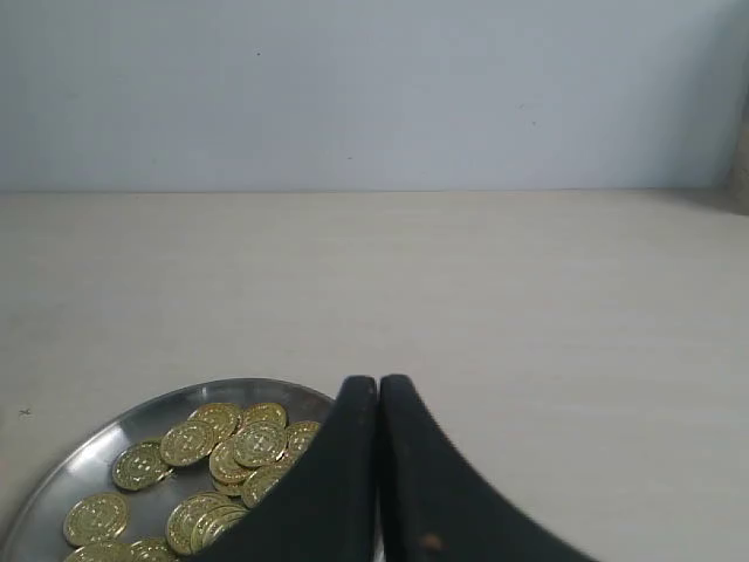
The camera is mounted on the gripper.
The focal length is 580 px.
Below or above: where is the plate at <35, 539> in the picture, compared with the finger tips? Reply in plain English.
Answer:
The plate at <35, 539> appears below the finger tips in the picture.
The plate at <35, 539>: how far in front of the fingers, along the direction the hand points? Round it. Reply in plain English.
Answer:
Looks like 14 centimeters.
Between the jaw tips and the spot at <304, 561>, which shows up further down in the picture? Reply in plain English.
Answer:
In the picture, the spot at <304, 561> appears further down.
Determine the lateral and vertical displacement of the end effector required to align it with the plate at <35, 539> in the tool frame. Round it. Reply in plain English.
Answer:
Needs 18 centimeters to the left and 17 centimeters down to point at the plate at <35, 539>.
